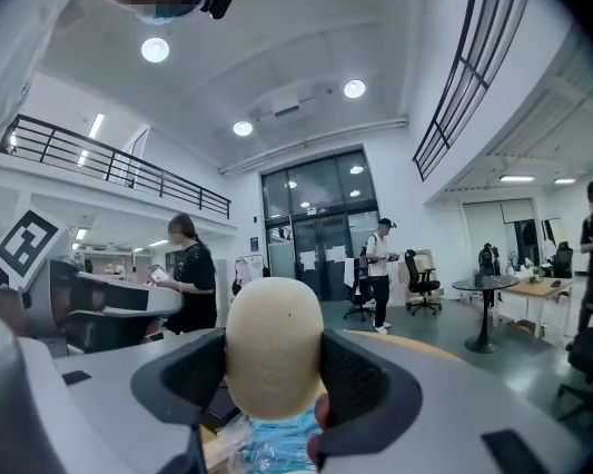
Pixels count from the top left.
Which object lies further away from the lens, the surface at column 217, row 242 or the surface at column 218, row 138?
The surface at column 217, row 242
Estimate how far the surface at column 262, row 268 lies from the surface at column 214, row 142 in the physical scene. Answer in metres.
3.91 m
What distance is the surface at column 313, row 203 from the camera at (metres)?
4.90 m
